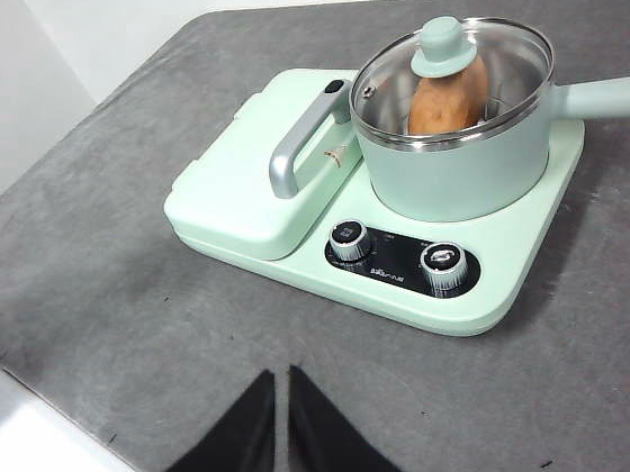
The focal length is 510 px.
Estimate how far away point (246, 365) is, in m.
0.475
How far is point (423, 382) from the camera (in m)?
0.407
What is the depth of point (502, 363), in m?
0.394
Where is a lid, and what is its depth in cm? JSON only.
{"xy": [515, 53], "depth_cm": 41.1}
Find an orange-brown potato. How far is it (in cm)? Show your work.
Position in the image: (448, 103)
Edges: (410, 117), (487, 85)
Size in the image = sqrt((487 - 410)^2 + (117 - 85)^2) = 83 px
Real size ≈ 6.7 cm
Distance = focal length * real size / size in the image = 510 * 6.7 / 83 = 41.2 cm
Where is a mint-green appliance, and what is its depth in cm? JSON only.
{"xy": [284, 201], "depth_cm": 46.8}
